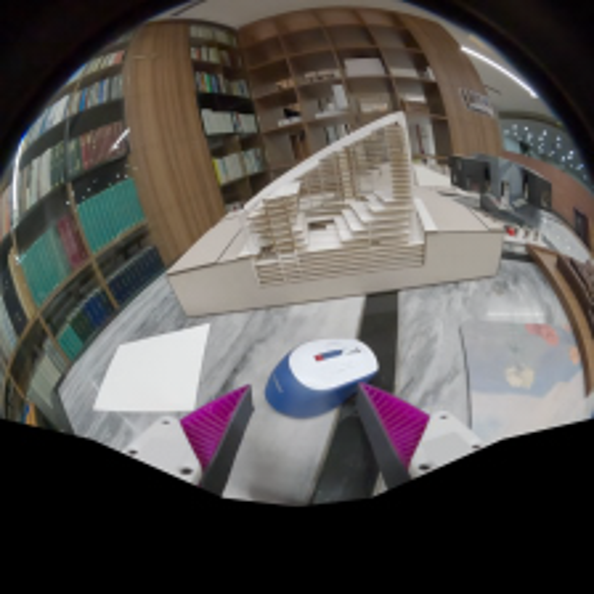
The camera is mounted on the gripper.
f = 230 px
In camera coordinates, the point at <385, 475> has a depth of 75 mm.
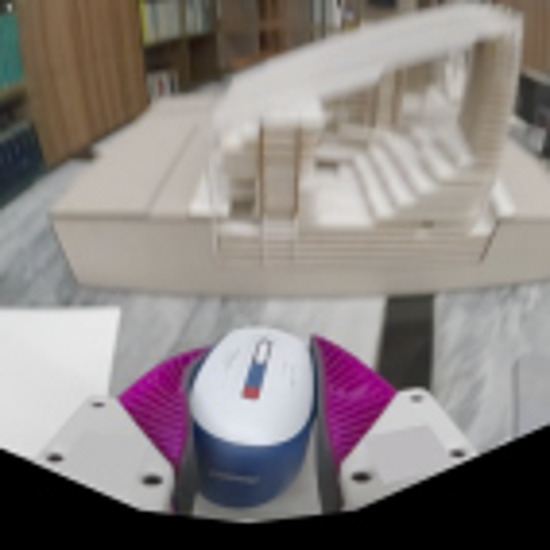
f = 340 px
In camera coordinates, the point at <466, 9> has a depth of 197 mm.
